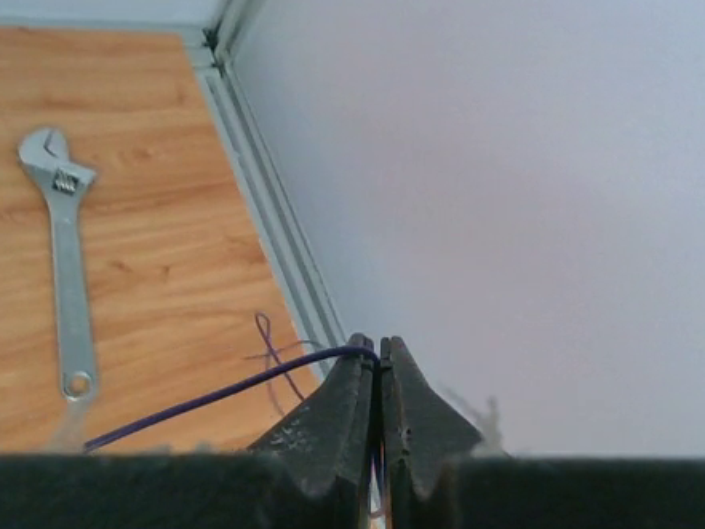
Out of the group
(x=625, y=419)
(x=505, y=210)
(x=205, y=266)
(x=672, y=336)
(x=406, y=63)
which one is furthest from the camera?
(x=205, y=266)

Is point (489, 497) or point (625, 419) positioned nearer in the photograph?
point (489, 497)

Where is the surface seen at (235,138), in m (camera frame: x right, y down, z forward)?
(-0.129, -0.140, 0.700)

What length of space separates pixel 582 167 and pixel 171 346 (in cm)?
36.7

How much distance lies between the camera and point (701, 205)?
361 mm

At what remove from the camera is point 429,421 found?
92mm

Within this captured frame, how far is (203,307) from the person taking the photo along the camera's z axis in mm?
578

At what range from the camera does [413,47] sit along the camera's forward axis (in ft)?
1.73

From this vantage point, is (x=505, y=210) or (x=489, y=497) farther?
(x=505, y=210)

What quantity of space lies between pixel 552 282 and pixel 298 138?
346 mm

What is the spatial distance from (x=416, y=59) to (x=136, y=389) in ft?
1.18

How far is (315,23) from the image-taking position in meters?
0.63

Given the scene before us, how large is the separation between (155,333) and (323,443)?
1.622ft

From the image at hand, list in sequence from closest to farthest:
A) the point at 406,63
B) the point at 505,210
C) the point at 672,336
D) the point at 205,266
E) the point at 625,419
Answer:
1. the point at 672,336
2. the point at 625,419
3. the point at 505,210
4. the point at 406,63
5. the point at 205,266

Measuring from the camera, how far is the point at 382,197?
0.59 meters

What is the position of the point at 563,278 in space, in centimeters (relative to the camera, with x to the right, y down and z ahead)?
(15.5, 1.1, 45.0)

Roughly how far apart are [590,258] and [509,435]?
0.18 m

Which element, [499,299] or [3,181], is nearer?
[499,299]

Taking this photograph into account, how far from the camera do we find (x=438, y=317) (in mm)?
564

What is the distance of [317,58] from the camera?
0.64m

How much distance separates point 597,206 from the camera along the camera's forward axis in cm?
41.8

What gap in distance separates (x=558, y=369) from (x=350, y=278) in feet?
0.84

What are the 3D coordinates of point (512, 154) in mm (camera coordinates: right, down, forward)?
(121, -84, 467)
